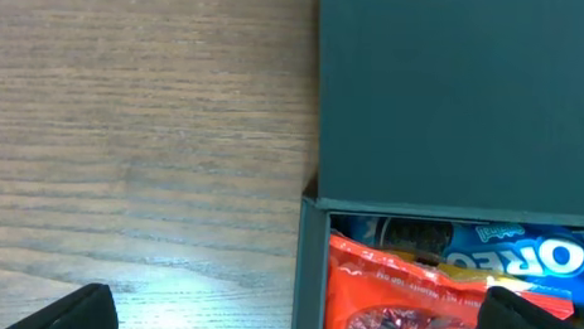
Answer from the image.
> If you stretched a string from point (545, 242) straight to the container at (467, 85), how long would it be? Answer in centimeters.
10.4
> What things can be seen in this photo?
There is a wooden surface, a dark green box with a red packet and a blue Oreo packet inside, and two black gripper fingertips at the bottom corners.
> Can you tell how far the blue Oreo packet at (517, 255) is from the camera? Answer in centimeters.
22.8
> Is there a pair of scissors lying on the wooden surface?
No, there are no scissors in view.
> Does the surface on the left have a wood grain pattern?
Yes, the surface on the left shows a brown wood grain.
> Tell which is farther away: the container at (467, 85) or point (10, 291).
point (10, 291)
